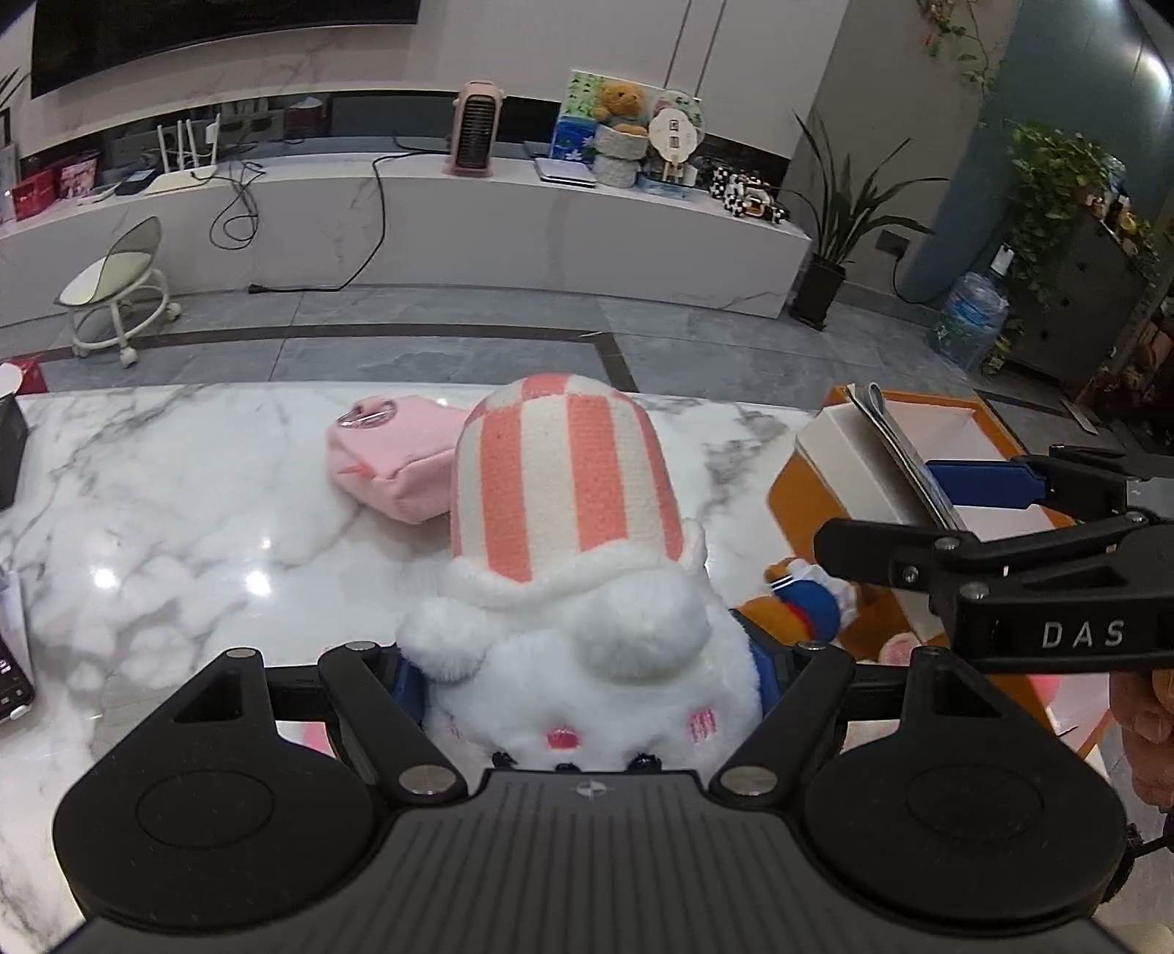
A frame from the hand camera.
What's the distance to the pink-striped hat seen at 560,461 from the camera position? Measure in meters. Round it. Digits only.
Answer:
0.11
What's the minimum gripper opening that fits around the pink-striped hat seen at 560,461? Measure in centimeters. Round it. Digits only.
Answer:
5
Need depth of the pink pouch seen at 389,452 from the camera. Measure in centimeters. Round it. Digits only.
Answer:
30
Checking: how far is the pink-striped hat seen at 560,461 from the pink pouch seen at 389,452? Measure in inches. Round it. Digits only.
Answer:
9
